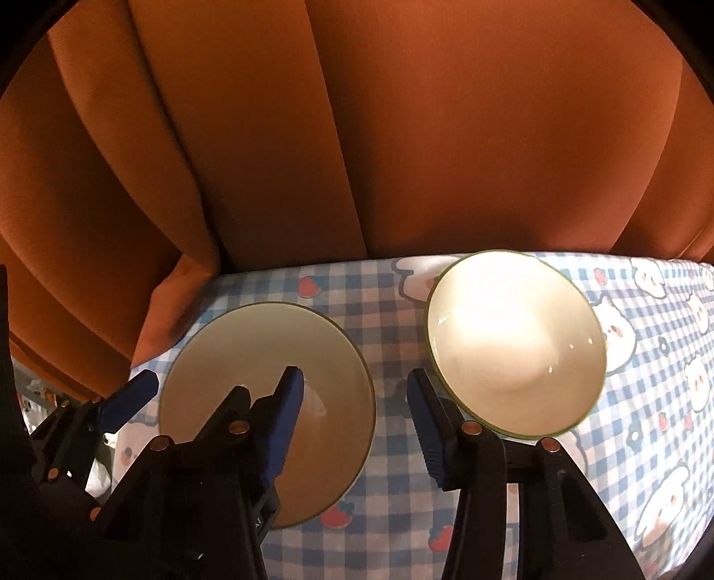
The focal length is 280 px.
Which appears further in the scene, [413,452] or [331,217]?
[331,217]

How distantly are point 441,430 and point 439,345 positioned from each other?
79 mm

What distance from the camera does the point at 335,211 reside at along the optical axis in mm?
206

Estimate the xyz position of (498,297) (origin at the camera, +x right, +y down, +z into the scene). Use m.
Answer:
(0.099, -0.006, 0.173)

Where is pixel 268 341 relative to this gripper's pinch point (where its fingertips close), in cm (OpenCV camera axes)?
(-4.9, -1.7, 1.6)

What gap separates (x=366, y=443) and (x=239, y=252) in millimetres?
201

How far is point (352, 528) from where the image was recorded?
0.138m

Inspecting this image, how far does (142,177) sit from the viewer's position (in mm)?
118

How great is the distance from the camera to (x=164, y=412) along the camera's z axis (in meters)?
0.122

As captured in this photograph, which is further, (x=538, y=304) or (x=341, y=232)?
(x=341, y=232)

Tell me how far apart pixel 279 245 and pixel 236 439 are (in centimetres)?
19.0

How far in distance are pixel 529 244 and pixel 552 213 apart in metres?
0.047

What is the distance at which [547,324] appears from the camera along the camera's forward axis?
0.535 ft

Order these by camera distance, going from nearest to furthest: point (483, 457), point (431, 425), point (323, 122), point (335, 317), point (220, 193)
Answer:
point (483, 457)
point (431, 425)
point (323, 122)
point (220, 193)
point (335, 317)

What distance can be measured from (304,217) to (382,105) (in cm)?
10.5

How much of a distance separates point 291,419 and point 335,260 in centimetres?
19.3

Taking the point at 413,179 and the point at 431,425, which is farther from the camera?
the point at 413,179

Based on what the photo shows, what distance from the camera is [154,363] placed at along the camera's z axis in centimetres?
21.8

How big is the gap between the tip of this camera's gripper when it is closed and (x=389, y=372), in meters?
0.077

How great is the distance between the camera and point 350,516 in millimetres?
143

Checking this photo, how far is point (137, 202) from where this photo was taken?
0.129 metres

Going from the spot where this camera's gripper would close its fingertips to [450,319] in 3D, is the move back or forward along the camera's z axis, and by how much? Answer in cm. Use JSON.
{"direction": "forward", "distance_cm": 3.2}

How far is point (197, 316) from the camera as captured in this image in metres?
0.244

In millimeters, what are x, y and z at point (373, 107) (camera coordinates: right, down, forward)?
(11, -123, 137)

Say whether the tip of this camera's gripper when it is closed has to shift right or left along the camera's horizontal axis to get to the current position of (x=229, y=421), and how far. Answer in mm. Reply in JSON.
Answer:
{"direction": "left", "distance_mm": 42}

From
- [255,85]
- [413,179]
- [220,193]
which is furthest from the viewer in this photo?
[413,179]

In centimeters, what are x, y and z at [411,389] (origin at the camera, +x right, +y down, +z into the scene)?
(2.3, 3.3, 10.4)
